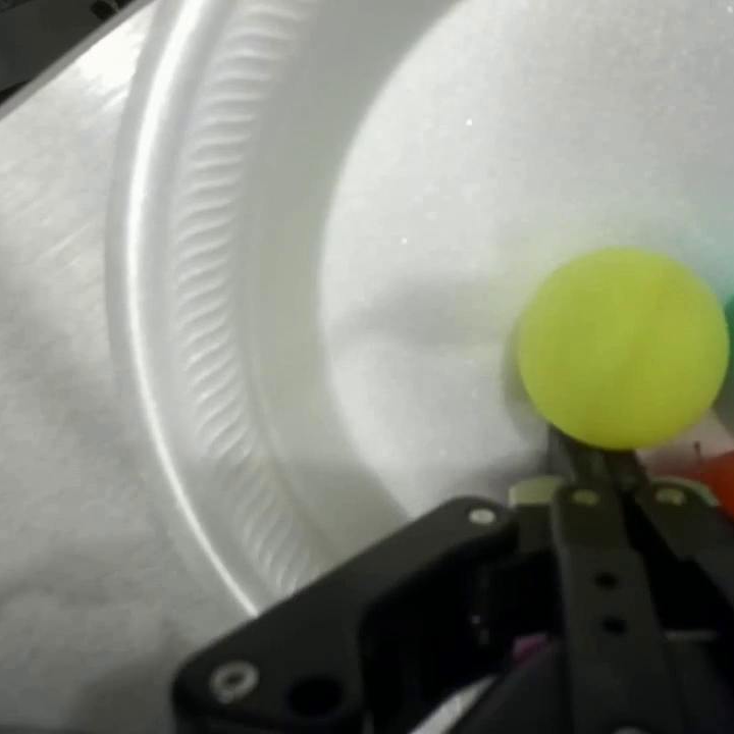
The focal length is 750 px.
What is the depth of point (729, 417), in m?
0.172
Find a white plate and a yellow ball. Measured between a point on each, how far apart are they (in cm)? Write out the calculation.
White plate: pixel (386, 149), depth ~ 15.5 cm
Yellow ball: pixel (623, 332), depth ~ 14.1 cm
Difference across the image ~ 6.0 cm
Depth difference = 15.5 - 14.1 = 1.4 cm
Straight-line distance = sqrt(difference across the image**2 + depth difference**2) = sqrt(6.0**2 + 1.4**2) = 6.2 cm
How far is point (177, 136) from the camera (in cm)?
15.1
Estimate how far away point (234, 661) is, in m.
0.090
